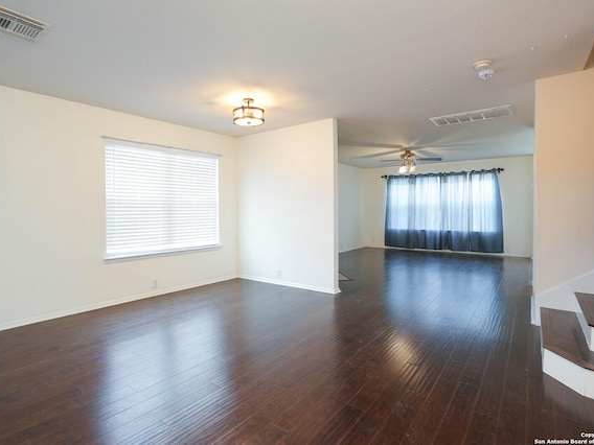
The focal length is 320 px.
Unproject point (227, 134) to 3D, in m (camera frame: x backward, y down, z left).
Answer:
(-5.84, -1.62, 1.28)

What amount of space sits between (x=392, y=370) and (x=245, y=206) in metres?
4.14

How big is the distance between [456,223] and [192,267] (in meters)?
7.45

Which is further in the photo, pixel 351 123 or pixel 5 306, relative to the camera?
pixel 351 123

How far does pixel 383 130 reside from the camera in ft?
18.4

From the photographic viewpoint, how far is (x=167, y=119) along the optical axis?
16.0 ft

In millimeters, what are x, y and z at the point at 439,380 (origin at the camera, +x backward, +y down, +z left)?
(-2456, 1210, -1087)

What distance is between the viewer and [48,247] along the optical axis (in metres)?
3.84

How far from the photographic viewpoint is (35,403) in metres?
2.15

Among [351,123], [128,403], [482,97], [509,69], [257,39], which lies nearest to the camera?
[128,403]

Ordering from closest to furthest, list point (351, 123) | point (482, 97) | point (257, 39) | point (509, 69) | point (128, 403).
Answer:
point (128, 403)
point (257, 39)
point (509, 69)
point (482, 97)
point (351, 123)

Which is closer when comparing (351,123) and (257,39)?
(257,39)

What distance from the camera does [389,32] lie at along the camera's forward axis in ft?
8.24

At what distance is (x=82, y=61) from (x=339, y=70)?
7.97 ft

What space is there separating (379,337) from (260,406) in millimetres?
1571

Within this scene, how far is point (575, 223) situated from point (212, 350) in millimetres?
3853

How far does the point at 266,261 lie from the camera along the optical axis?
5.79 meters

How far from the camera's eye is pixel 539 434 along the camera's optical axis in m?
1.85

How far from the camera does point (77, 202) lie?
13.4 ft

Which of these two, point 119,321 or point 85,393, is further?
point 119,321

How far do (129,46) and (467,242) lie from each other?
9221 mm

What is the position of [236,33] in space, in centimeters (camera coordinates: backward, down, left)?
(-250, -148, 47)

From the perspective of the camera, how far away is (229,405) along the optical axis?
2129 mm
